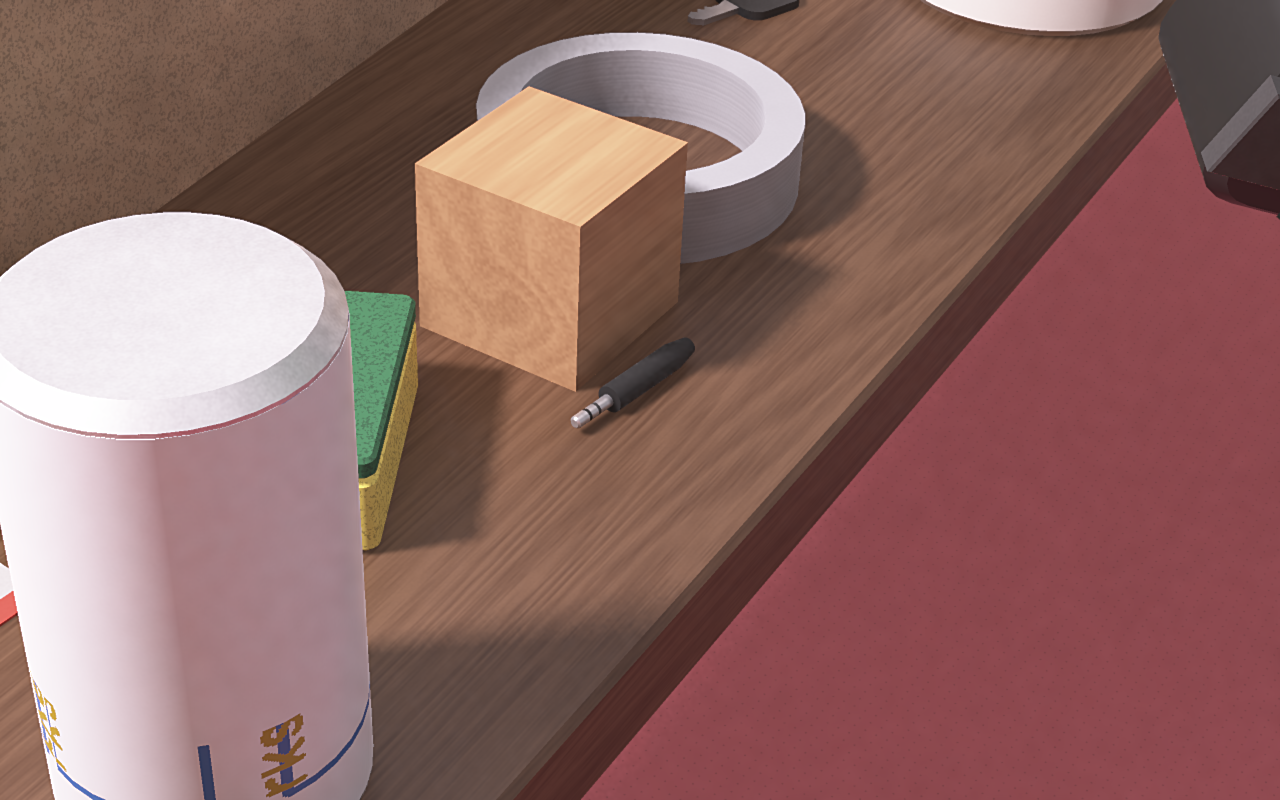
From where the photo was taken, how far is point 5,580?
0.476 metres

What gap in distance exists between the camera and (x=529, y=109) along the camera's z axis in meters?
0.559

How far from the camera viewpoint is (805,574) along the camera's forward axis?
1.711 meters

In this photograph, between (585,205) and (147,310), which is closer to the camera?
(147,310)

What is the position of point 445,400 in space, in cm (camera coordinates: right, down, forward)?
(-5.1, 0.0, 53.9)

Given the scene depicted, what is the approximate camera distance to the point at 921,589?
66.99 inches

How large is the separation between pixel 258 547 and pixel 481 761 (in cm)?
10.1

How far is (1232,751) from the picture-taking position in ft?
5.147

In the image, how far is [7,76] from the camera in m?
0.530

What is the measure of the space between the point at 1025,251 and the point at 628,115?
13.5 centimetres

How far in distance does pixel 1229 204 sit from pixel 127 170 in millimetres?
1815

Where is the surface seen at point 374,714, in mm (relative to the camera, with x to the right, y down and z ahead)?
(-58, 69, 448)

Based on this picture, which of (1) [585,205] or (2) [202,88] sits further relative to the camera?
(2) [202,88]

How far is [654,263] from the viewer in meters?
0.557

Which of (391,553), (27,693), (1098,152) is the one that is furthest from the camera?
(1098,152)

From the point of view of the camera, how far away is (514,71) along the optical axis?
634 millimetres

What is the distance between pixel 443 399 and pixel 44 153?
0.423 feet
